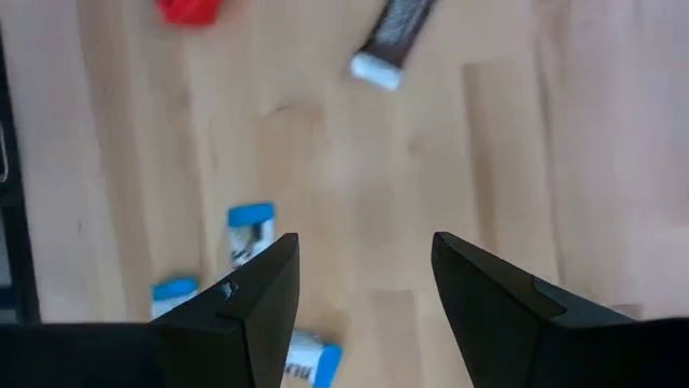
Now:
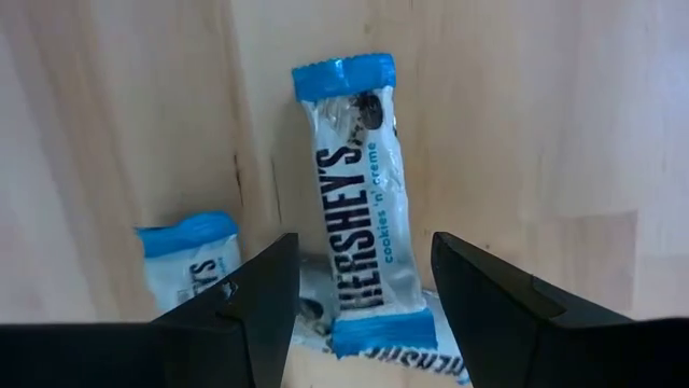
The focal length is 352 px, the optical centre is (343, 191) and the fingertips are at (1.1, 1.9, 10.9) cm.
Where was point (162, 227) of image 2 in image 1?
[162, 285]
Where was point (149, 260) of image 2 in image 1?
[155, 302]
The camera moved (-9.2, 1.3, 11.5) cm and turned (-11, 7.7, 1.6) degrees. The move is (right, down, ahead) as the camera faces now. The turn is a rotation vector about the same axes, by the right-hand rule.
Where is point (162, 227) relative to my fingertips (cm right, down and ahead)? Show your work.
Match in image 1: (162, 285)
Lens distortion: too large to triangulate
Depth ~ 11.3 cm
Right of the camera = (x - centre x) * depth / focal length = (162 - 343) * 11.3 / 352 = -5.8 cm
Down from the camera = (y - centre y) * depth / focal length = (227 - 191) * 11.3 / 352 = 1.2 cm
From the fingertips = (right, down, depth) - fingertips = (-5.8, 1.2, 11.3) - (1.1, 1.9, 10.9) = (-6.9, -0.7, 0.4) cm
Would the fingertips close on that exact spot? no
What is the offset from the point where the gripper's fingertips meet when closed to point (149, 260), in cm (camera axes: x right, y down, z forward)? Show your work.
Match in image 1: (155, 302)
Lens distortion: too large to triangulate
Depth ~ 11.3 cm
Right of the camera = (x - centre x) * depth / focal length = (149 - 343) * 11.3 / 352 = -6.2 cm
Down from the camera = (y - centre y) * depth / focal length = (260 - 191) * 11.3 / 352 = 2.2 cm
From the fingertips = (right, down, depth) - fingertips = (-6.2, 2.2, 11.3) - (1.1, 1.9, 10.9) = (-7.3, 0.3, 0.4) cm
Would the fingertips close on that exact spot? no
